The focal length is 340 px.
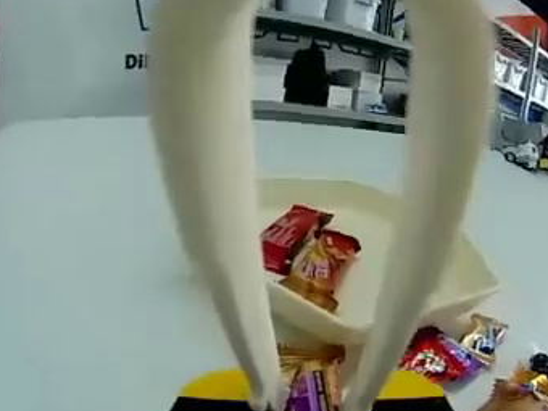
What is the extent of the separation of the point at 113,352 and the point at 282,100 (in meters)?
2.096

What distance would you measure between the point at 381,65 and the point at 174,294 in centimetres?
284.8

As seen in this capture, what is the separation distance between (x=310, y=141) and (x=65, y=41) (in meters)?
2.066

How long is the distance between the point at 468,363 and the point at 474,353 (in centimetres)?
1.3

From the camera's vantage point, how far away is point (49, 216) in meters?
0.261

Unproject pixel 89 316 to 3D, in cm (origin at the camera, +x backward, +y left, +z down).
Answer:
(-16.2, 10.4, 6.0)

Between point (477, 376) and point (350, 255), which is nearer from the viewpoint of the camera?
point (477, 376)

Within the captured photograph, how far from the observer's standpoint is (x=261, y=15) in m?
1.689

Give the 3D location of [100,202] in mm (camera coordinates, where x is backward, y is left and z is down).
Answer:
(-300, 169, -4)

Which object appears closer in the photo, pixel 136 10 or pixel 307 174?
pixel 307 174

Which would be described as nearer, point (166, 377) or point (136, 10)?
point (166, 377)

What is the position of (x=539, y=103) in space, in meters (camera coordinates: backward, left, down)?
(-2.609, -2.689, -1.092)

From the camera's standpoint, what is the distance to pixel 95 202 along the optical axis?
0.299 m

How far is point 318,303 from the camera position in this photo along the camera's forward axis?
0.170 meters

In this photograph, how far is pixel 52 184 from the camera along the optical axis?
33.1 centimetres

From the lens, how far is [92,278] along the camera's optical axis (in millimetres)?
195

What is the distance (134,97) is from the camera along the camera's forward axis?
2.160 meters

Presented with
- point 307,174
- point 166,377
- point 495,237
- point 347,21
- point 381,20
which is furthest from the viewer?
point 381,20

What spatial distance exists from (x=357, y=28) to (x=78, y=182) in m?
1.976

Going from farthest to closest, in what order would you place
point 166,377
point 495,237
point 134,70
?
point 134,70
point 495,237
point 166,377

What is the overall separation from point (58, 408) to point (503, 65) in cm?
324.2

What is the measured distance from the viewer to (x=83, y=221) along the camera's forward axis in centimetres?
26.2

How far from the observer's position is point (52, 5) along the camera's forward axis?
1599mm
